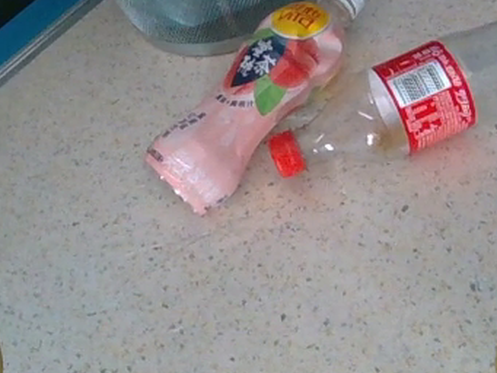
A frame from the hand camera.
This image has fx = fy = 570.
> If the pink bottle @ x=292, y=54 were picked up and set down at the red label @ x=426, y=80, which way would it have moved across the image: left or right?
right
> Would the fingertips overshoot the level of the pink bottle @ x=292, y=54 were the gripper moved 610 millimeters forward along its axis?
yes
